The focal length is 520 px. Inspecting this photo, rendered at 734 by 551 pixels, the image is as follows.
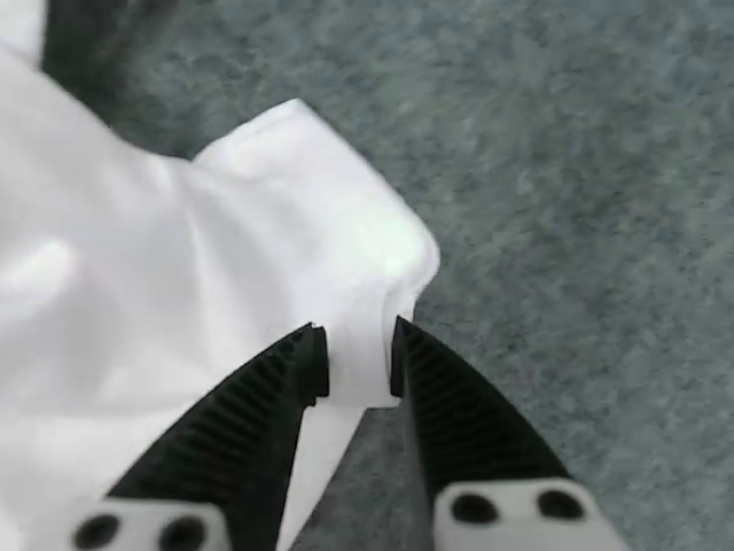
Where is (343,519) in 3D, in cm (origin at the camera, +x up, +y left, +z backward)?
(-8.9, 0.6, -18.6)

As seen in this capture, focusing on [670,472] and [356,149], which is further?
[670,472]

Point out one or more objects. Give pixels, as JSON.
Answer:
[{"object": "shirt", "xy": [173, 288]}]

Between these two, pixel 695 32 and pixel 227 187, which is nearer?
pixel 227 187

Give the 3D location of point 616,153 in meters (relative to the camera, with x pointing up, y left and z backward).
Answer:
(0.037, -0.081, -0.167)

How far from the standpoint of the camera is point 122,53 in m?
0.119

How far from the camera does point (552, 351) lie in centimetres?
18.6

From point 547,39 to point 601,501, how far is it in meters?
0.184

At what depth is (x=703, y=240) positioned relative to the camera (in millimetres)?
190

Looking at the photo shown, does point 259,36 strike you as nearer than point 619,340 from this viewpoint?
Yes

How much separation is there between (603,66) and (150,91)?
0.127 metres

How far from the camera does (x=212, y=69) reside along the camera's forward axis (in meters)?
0.126

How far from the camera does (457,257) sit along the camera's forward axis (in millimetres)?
163

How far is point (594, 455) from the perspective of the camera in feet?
0.689

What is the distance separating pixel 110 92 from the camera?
121 mm

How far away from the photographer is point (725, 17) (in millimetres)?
161

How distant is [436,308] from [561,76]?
0.078 metres
